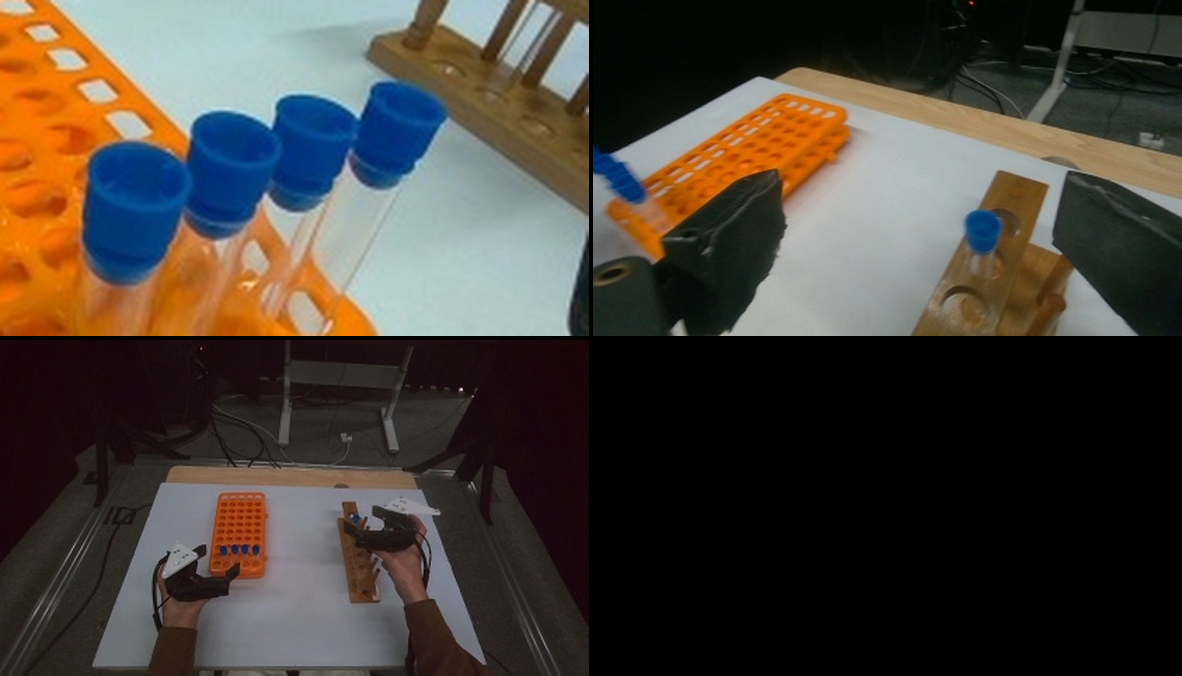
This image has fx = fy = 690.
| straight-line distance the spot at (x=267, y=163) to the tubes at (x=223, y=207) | 0.012 metres |
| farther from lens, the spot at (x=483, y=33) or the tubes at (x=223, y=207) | the spot at (x=483, y=33) |
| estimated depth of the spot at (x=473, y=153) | 0.381 metres |
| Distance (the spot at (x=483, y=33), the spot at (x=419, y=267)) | 0.271 metres |
